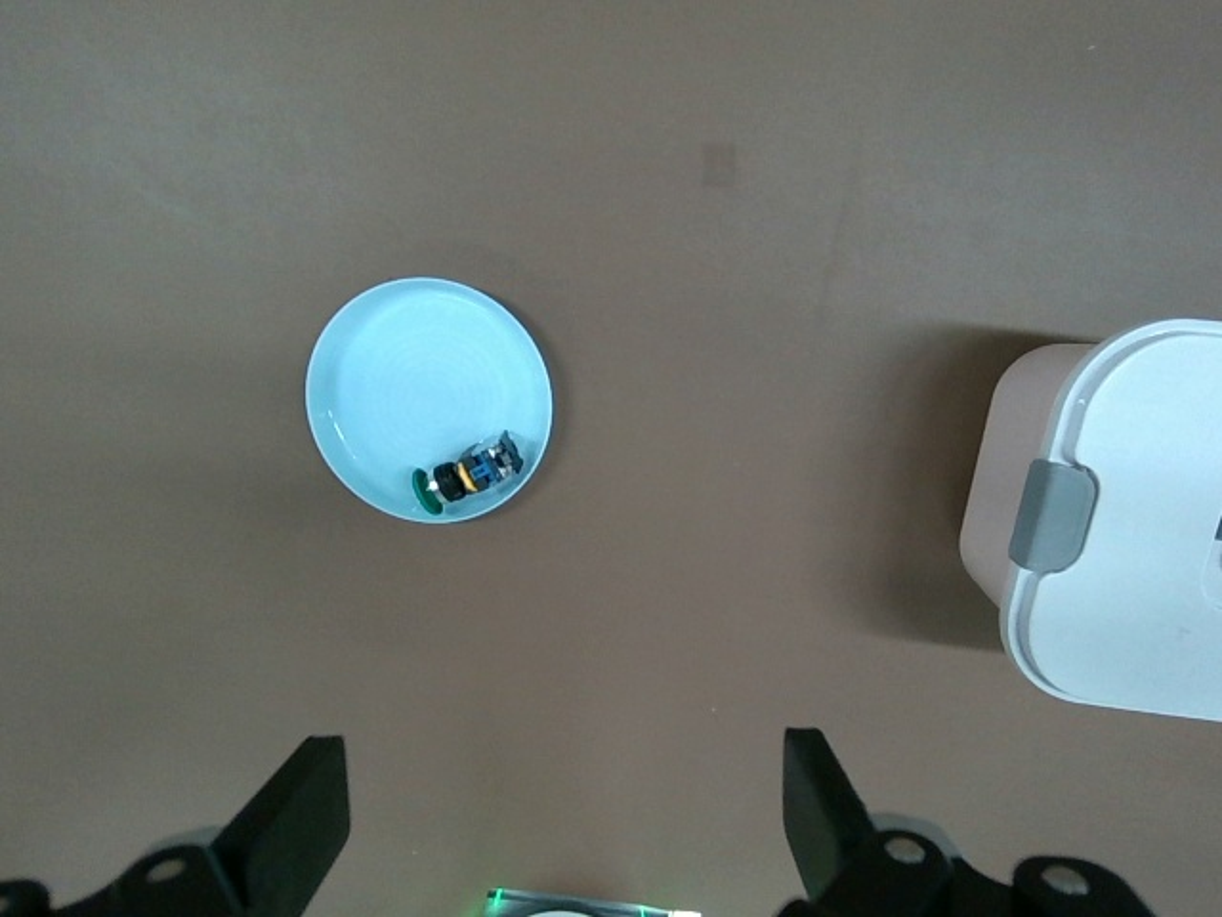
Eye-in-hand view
width (the light blue plate) = 188 millimeters
nearest to cam (the light blue plate|the white box) = the white box
3D distance between the light blue plate at (380, 381) and the white box at (1127, 574) = 518 millimeters
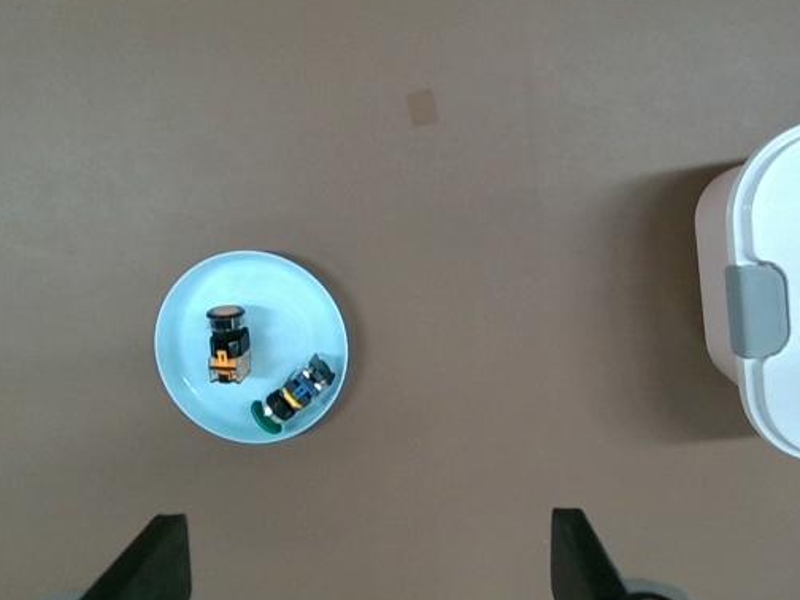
width (the blue plate) = 188 millimeters
